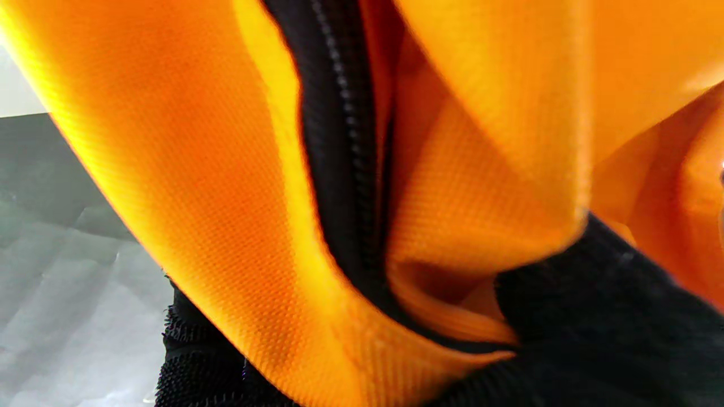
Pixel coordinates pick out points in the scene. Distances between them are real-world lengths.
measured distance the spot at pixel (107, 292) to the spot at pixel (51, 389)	16.7 centimetres.
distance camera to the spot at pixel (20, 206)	43.1 centimetres.
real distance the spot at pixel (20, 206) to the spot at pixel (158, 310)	24.9 centimetres.
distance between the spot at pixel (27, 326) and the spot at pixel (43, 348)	4.2 centimetres.
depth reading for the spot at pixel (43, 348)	45.8 centimetres.
